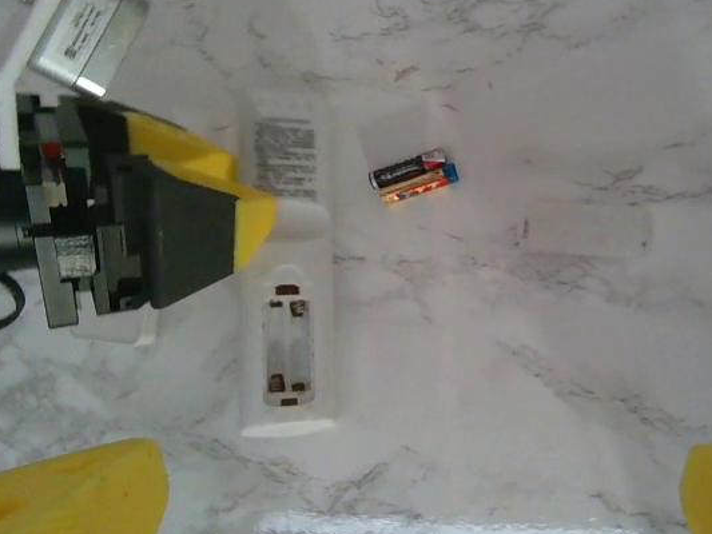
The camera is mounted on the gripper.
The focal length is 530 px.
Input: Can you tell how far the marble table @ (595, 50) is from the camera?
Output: 0.27 metres
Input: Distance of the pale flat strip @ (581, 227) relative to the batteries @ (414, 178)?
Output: 0.09 metres
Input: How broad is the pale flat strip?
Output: 0.03 metres
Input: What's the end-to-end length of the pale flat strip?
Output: 0.06 metres
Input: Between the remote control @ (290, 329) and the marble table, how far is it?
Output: 0.21 metres
